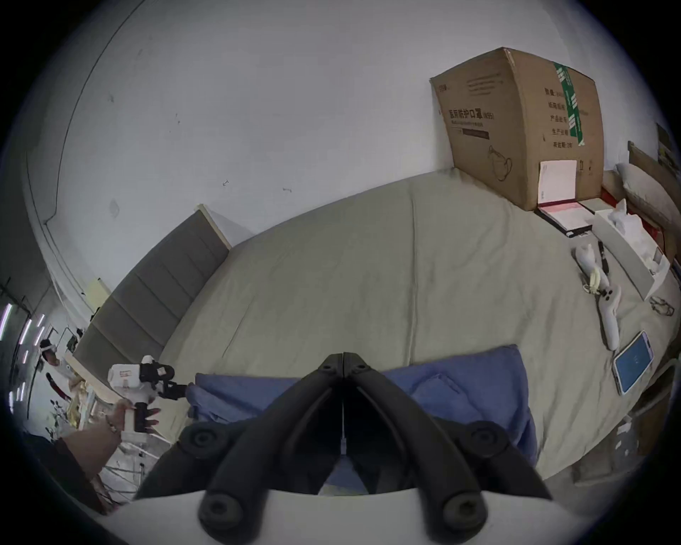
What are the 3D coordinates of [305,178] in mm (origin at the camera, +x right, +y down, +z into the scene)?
(-190, -509, 1003)

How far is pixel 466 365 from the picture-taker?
0.804 feet

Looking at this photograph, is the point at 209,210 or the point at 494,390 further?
the point at 209,210

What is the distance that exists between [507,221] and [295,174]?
98.8 centimetres

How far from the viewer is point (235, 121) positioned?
781mm

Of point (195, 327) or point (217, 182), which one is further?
point (217, 182)

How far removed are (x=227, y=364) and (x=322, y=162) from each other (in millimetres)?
980

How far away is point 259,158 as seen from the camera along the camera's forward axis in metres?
0.930

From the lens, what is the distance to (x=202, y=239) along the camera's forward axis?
3.423 ft

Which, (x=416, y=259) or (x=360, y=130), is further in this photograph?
(x=360, y=130)

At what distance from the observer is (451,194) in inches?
25.43

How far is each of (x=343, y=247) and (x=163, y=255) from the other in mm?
916

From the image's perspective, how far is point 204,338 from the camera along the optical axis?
569 mm

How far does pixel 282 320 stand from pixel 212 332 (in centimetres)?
31.4

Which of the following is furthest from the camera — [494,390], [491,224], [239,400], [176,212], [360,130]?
[176,212]

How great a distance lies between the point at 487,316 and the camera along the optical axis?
286 millimetres

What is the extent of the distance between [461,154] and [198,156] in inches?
57.53

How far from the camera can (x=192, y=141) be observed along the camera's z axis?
823mm

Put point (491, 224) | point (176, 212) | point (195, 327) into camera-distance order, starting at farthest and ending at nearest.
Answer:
point (176, 212) > point (195, 327) > point (491, 224)

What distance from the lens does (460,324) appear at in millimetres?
301

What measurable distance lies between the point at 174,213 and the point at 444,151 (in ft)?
5.977

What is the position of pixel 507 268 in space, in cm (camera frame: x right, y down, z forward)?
(35.4, -0.9, 33.1)

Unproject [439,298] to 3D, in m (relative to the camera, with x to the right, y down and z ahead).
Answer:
(0.192, 0.049, 0.359)
